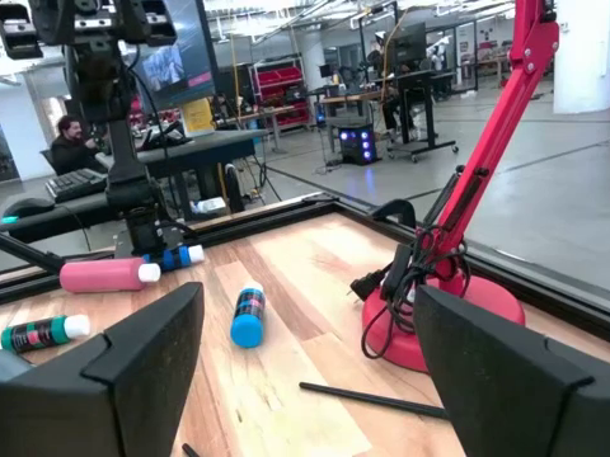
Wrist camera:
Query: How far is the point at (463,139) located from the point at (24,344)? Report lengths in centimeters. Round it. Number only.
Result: 520
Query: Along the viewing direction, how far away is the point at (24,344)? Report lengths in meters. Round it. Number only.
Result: 0.47
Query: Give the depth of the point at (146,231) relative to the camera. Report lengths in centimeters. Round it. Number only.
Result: 69
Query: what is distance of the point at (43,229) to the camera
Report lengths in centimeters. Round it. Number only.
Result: 96
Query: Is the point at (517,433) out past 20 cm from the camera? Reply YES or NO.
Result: NO
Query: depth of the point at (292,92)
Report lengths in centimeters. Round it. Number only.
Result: 536
